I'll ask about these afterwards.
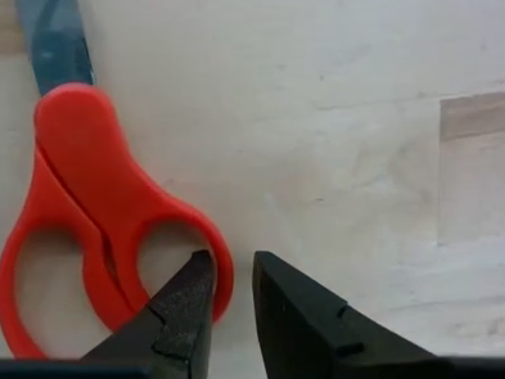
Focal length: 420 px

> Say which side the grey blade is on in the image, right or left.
left
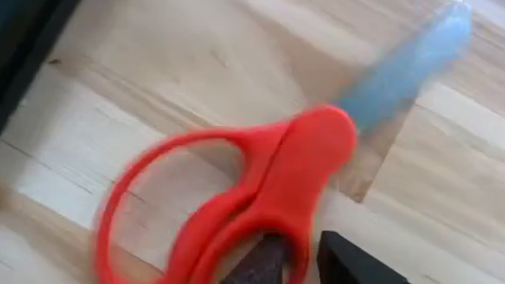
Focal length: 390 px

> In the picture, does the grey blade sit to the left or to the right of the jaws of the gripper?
right
